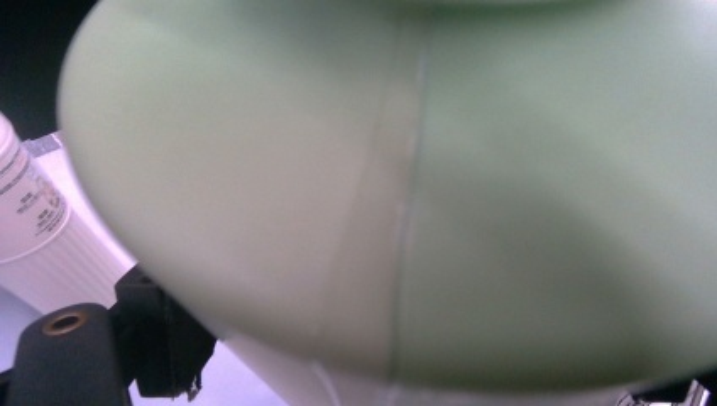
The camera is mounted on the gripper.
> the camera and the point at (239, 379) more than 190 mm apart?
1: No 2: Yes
2: Yes
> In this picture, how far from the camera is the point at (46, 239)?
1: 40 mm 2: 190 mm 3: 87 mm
2: 190 mm
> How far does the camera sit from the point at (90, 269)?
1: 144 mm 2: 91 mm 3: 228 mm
3: 228 mm
